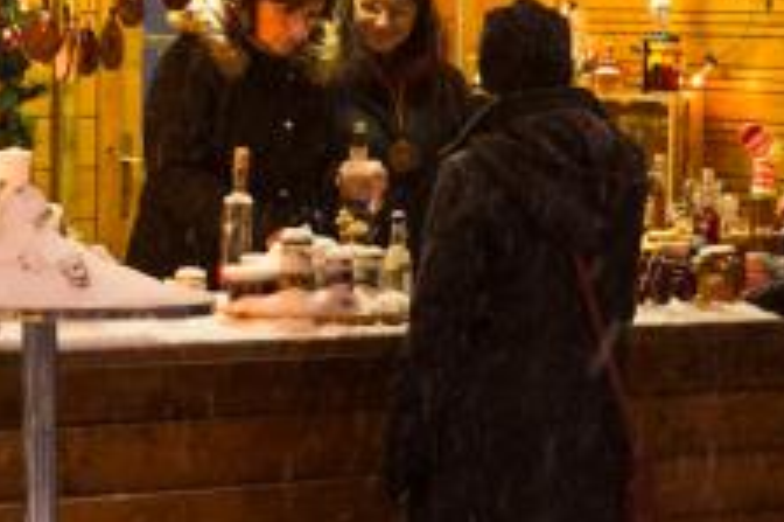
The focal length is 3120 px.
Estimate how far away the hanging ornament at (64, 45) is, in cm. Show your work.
Opposite edges: (64, 15), (64, 83)
Physical size ≈ 17.9 cm
Size in the image = 83 - 15 = 68 px
Distance from the camera = focal length × physical size / size in the image = 3120 × 17.9 / 68 = 821.3 cm
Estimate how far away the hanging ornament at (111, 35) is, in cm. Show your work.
Opposite edges: (112, 6), (110, 71)
Physical size ≈ 17.6 cm
Size in the image = √((112 - 110)² + (71 - 6)²) = 65 px
Distance from the camera = focal length × physical size / size in the image = 3120 × 17.6 / 65 = 844.8 cm
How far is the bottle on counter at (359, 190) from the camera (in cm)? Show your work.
Opposite edges: (361, 122), (356, 244)
Physical size ≈ 32.9 cm
Size in the image = √((361 - 356)² + (244 - 122)²) = 122 px
Distance from the camera = focal length × physical size / size in the image = 3120 × 32.9 / 122 = 841.4 cm
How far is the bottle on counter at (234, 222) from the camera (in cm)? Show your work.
Opposite edges: (238, 147), (235, 268)
Physical size ≈ 32.0 cm
Size in the image = √((238 - 235)² + (268 - 147)²) = 121 px
Distance from the camera = focal length × physical size / size in the image = 3120 × 32.0 / 121 = 825.1 cm
